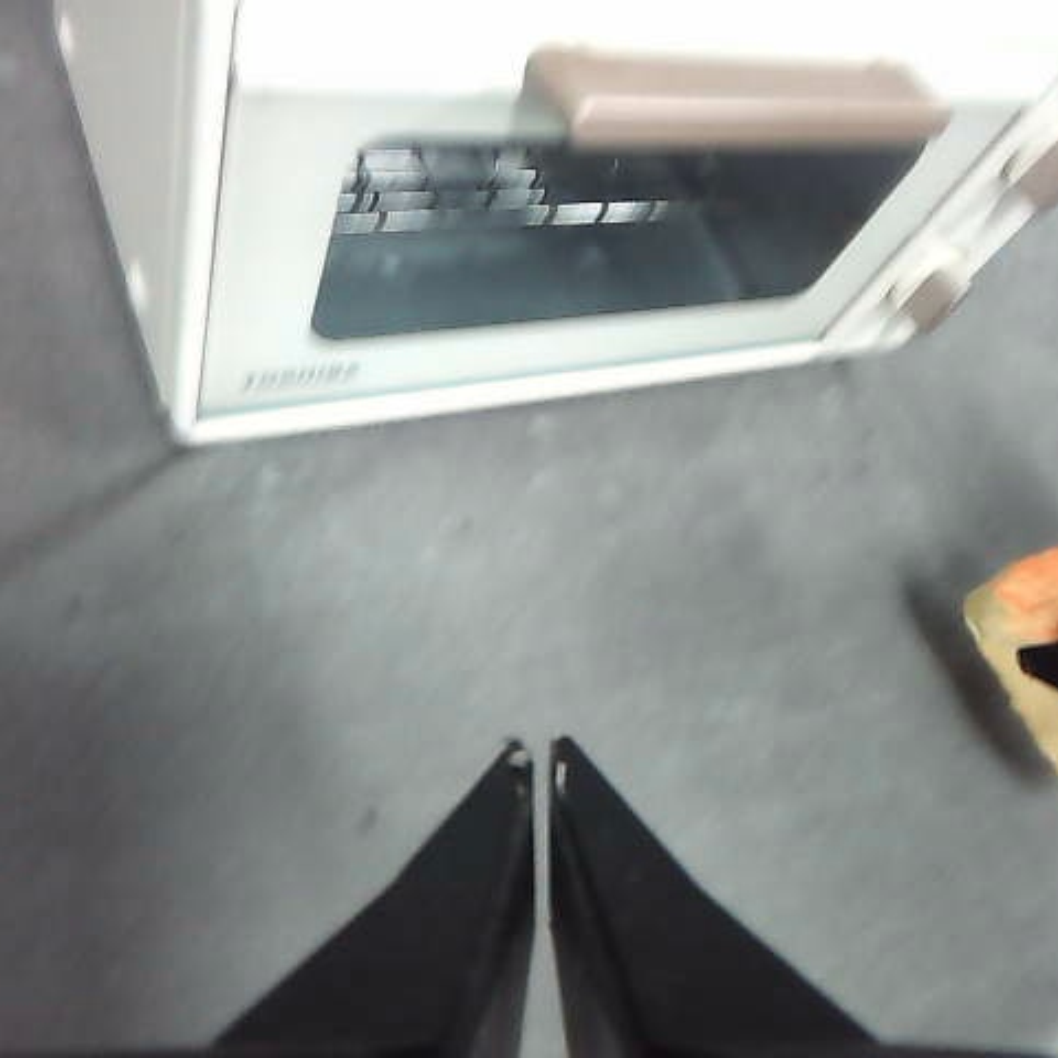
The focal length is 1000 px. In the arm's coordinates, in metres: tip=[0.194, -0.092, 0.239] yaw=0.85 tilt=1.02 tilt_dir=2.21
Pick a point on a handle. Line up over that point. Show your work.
Handle: pixel (618, 100)
Spot straight below the gripper: (321, 1029)
Error right in the image ≈ 0.023 m
Error up in the image ≈ 0.173 m
Image right, in the arm's axes = (cos(yaw), sin(yaw)) = (cos(0.85), sin(0.85)) = (0.660, 0.751)
Image up, in the arm's axes = (-sin(yaw), cos(yaw)) = (-0.751, 0.660)
Move = error right × image right + error up × image up = 0.023 × (0.660, 0.751) + 0.173 × (-0.751, 0.660) = (-0.115, 0.131) m
New position = tip + move = (0.194, -0.092) + (-0.115, 0.131) = (0.079, 0.039) m
Length of the move = √((-0.115)² + 0.131²) = 0.174 m
Lined up to begin with (within 0.02 m)? 0.174 ≥ 0.02, so no
